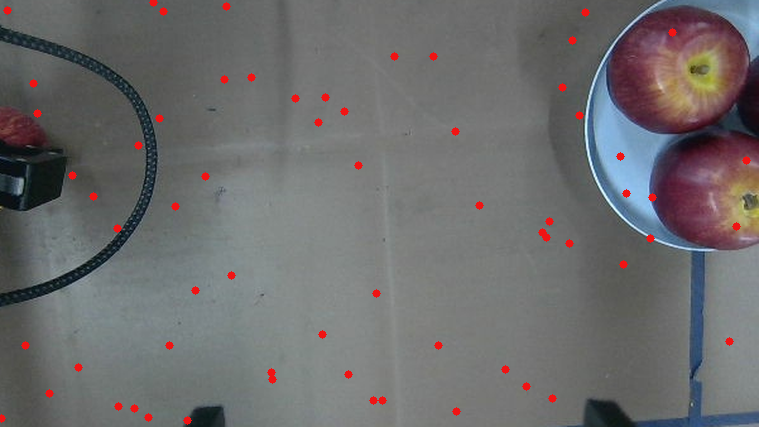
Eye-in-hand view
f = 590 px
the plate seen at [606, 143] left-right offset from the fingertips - Right by 16.4 cm.
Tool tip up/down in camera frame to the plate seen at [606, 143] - Up.
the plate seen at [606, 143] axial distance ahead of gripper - 26.7 cm.
